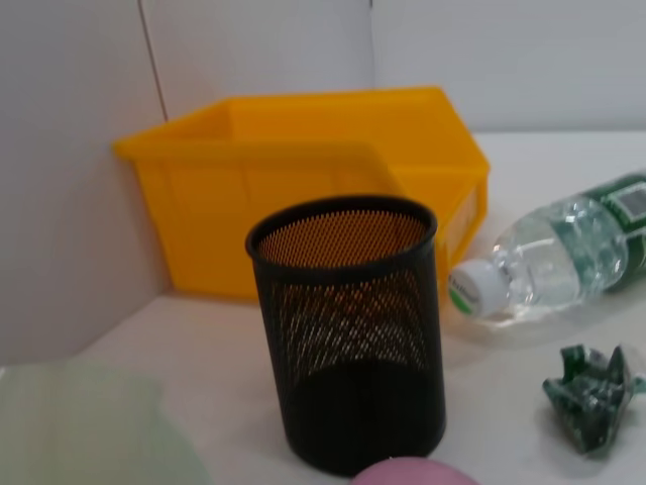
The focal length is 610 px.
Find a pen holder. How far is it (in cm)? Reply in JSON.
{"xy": [349, 333], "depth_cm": 24.8}
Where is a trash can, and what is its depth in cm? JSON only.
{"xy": [363, 404], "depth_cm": 26.2}
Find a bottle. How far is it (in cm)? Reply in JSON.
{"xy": [555, 259], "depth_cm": 34.4}
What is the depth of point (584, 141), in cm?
65.9
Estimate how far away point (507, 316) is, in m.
0.370
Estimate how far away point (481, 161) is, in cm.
43.9
